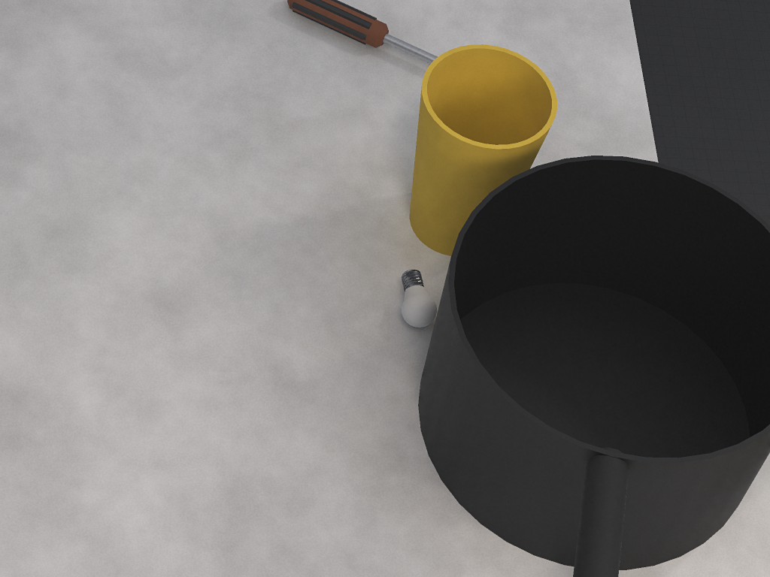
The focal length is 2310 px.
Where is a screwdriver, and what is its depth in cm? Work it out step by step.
Position in the image: (354, 25)
Edges: (356, 40), (369, 14)
Size in pixels = √((369 - 356)² + (40 - 14)²) = 29 px
Actual size ≈ 1.8 cm
Distance = focal length × actual size / size in pixels = 2310 × 1.8 / 29 = 143.4 cm
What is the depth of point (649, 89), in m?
1.470
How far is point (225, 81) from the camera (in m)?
1.420
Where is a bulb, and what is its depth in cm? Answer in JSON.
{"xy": [416, 300], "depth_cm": 131.7}
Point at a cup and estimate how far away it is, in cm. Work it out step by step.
Position in the image: (480, 112)
Edges: (418, 237), (512, 51)
Size in pixels = √((512 - 418)² + (237 - 51)²) = 208 px
Actual size ≈ 12.7 cm
Distance = focal length × actual size / size in pixels = 2310 × 12.7 / 208 = 141.0 cm
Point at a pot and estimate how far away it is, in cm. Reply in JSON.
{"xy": [604, 359], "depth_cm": 133.2}
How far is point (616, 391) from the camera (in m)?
1.319
